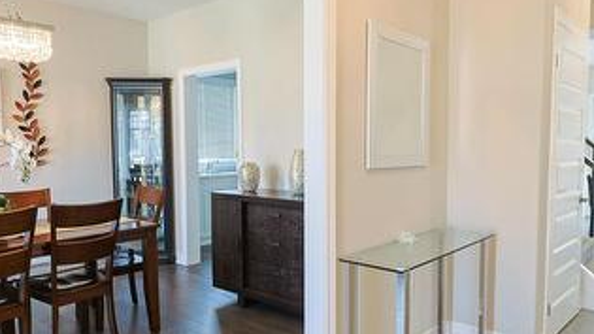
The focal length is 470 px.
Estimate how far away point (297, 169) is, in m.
3.791
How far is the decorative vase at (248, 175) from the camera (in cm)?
395.9
